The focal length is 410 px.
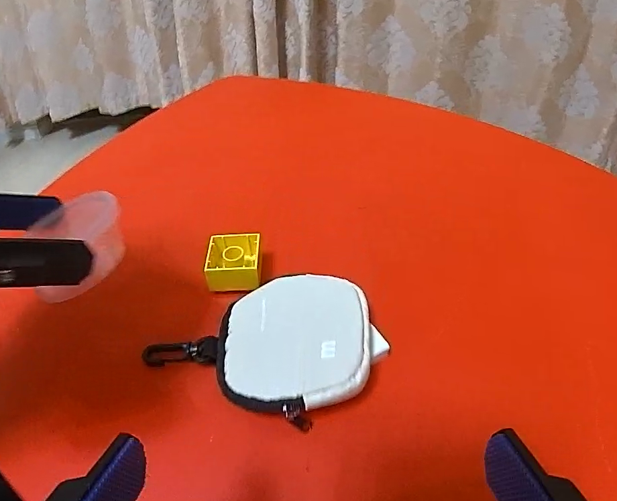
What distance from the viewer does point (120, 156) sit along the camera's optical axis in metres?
0.398

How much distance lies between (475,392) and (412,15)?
3.503 ft

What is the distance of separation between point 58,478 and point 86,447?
0.081 feet

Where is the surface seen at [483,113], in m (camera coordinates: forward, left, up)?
(1.099, -0.505, 0.422)

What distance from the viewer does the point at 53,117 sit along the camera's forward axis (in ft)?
4.708

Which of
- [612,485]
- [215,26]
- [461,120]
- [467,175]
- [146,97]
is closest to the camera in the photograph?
[612,485]

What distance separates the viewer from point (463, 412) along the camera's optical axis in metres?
0.192

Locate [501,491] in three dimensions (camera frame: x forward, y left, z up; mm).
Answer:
(87, -52, -62)

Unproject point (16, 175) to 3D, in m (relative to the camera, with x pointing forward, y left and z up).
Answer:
(1.439, 1.243, 0.380)

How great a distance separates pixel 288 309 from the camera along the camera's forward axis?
0.716ft

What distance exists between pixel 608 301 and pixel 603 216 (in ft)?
0.399

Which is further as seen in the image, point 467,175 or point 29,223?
point 467,175

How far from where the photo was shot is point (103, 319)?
0.241 meters

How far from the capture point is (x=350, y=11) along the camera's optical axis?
0.969 meters

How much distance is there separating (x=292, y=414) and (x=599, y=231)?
316mm

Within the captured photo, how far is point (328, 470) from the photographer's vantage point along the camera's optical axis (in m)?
0.172

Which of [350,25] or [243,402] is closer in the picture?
[243,402]

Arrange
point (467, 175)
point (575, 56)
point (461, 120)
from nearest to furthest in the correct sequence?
point (467, 175)
point (461, 120)
point (575, 56)

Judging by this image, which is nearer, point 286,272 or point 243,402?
point 243,402

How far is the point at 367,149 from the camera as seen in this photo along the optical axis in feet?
1.261

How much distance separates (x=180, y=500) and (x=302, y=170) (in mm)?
277

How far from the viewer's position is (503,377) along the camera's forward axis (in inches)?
8.12

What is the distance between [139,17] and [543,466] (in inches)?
57.28
